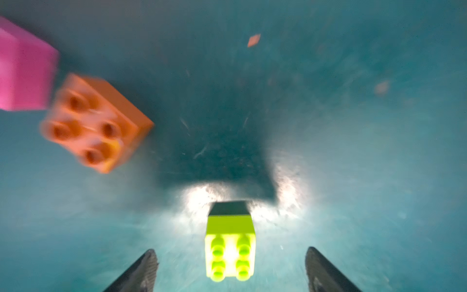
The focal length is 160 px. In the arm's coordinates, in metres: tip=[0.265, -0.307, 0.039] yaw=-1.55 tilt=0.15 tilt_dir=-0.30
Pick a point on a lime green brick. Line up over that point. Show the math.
Lime green brick: pixel (228, 228)
Going straight down, the gripper lands at: (231, 233)
Error right in the picture: about -0.001 m
Error up in the picture: about 0.000 m
Picture right, in the arm's axes = (cos(yaw), sin(yaw)) = (cos(-1.55), sin(-1.55)) = (0.021, -1.000)
Picture up, in the arm's axes = (-sin(yaw), cos(yaw)) = (1.000, 0.021)
Move = error right * picture right + error up * picture up = -0.001 * (0.021, -1.000) + 0.000 * (1.000, 0.021) = (0.000, 0.001) m
Goal = tip + move = (0.265, -0.307) + (0.000, 0.001) = (0.265, -0.306) m
Length of the move = sqrt(0.000^2 + 0.001^2) = 0.001 m
Lined up already (within 0.02 m)? 0.001 < 0.02, so yes
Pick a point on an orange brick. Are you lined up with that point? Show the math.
Orange brick: pixel (95, 123)
Going straight down, the gripper lands at: (231, 233)
Error right in the picture: about -0.068 m
Error up in the picture: about 0.064 m
Picture right, in the arm's axes = (cos(yaw), sin(yaw)) = (cos(-1.55), sin(-1.55)) = (0.021, -1.000)
Picture up, in the arm's axes = (-sin(yaw), cos(yaw)) = (1.000, 0.021)
Move = error right * picture right + error up * picture up = -0.068 * (0.021, -1.000) + 0.064 * (1.000, 0.021) = (0.063, 0.069) m
Goal = tip + move = (0.265, -0.307) + (0.063, 0.069) = (0.328, -0.238) m
Length of the move = sqrt(0.063^2 + 0.069^2) = 0.093 m
Lined up (within 0.02 m)? 0.093 >= 0.02, so no
